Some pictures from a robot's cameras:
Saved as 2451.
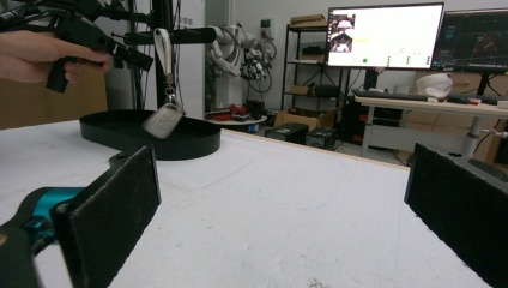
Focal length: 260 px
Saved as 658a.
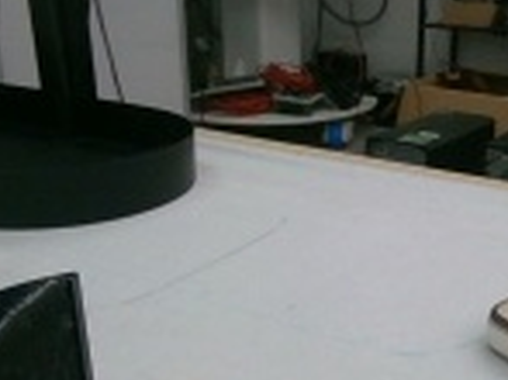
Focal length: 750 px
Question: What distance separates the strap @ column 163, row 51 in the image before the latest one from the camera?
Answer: 437mm.

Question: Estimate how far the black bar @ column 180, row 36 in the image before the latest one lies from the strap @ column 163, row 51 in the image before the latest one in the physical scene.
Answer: 39mm.

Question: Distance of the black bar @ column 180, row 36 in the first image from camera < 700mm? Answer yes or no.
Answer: Yes.

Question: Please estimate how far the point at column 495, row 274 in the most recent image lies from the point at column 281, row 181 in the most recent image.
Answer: 169mm.

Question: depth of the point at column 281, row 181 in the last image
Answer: 453mm.

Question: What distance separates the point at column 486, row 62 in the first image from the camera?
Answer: 1378mm.

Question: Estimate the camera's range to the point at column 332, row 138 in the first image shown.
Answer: 1906mm.

